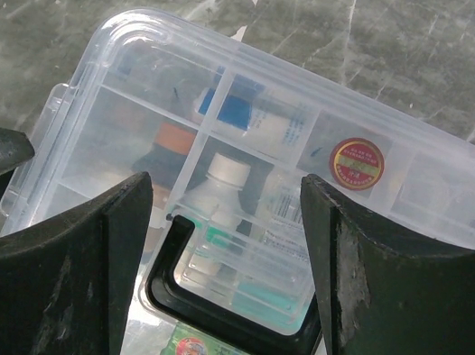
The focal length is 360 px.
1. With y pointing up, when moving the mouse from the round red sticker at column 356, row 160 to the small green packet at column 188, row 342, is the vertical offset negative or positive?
Negative
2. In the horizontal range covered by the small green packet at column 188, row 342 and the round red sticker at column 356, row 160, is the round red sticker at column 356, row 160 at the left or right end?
Right
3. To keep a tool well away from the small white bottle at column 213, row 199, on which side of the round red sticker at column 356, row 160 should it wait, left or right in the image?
Right
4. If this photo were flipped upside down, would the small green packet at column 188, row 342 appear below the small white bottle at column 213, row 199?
No
